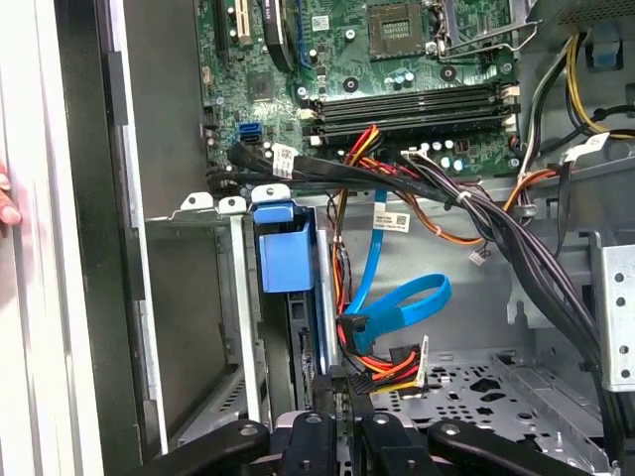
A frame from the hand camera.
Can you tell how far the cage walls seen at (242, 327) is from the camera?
0.181 meters

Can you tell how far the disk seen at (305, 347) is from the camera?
0.181 meters

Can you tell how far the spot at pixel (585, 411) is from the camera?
0.219 meters

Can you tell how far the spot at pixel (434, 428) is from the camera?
0.109 meters

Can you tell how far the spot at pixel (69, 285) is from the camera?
0.354 meters

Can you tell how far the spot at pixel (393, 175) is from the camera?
0.251 meters

